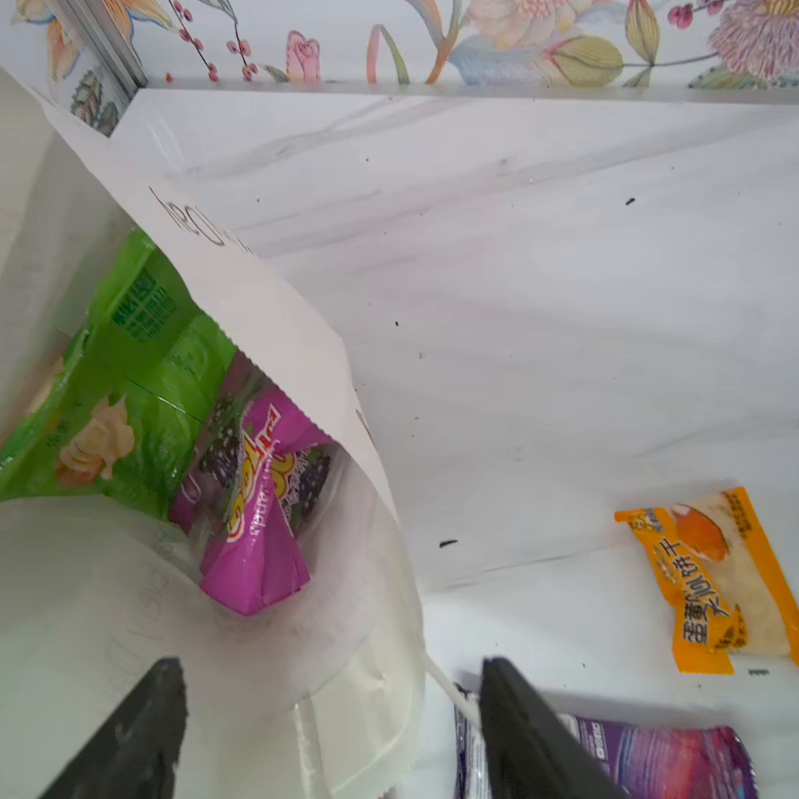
### For a person standing opposite the camera and facing it, which side of the bright purple packet near 261,460 is the green packet near 107,430 on from their point of view, left or right?
right

### With the camera looking straight north, which compass direction, east or west, leads from the bright purple packet near 261,460 toward the green packet near 107,430?
west

### To slide the chips bag near 722,581 away from the centre of the photo, which side of it should I push, left or right?
left

